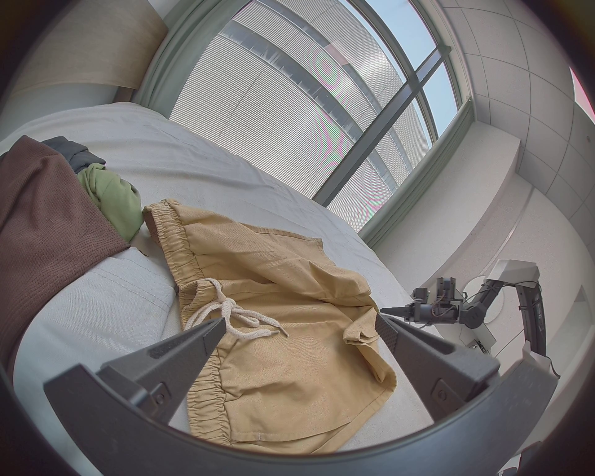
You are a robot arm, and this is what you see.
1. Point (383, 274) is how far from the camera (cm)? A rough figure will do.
85 cm
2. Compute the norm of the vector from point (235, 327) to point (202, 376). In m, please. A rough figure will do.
0.06 m
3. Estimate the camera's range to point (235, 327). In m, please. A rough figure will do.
0.15 m
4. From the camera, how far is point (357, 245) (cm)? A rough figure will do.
102 cm
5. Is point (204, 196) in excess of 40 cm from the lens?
no
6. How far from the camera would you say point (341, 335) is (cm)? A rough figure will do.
25 cm
